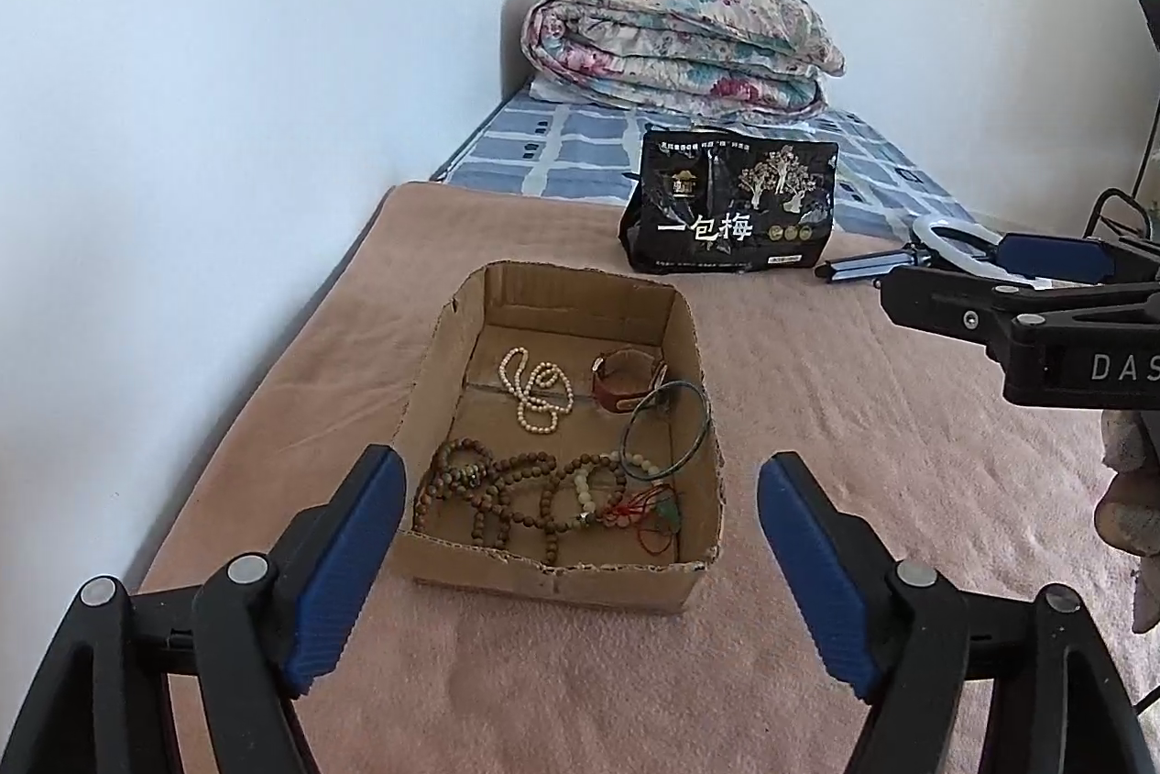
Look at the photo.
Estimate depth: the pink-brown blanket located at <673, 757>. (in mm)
209 millimetres
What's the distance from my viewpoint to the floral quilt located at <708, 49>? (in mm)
1154 millimetres
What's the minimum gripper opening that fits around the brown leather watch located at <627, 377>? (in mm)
45 millimetres
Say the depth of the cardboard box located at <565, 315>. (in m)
0.472 metres
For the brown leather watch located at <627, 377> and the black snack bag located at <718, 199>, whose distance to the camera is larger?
The black snack bag
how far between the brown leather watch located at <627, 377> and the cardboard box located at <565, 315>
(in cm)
7.6 centimetres
